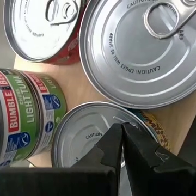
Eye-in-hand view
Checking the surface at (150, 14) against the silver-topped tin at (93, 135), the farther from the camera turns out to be the silver-topped tin at (93, 135).
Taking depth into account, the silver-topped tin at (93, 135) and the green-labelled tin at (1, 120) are 61 mm apart.
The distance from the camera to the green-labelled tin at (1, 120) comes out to 117 mm.
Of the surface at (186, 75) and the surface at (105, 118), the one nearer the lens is the surface at (186, 75).
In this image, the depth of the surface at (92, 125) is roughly 126 mm.
